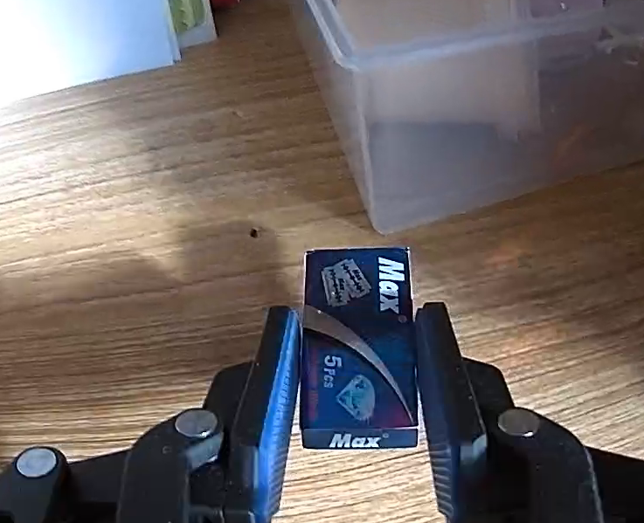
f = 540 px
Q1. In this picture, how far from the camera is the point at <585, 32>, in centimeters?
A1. 11.8 cm

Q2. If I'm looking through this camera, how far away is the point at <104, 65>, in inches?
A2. 9.6 in

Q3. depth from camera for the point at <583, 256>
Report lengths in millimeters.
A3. 163 mm

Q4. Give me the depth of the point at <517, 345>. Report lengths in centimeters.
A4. 14.9 cm

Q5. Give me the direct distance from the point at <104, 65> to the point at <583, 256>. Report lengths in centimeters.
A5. 23.4 cm

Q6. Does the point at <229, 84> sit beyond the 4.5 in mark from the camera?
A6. Yep

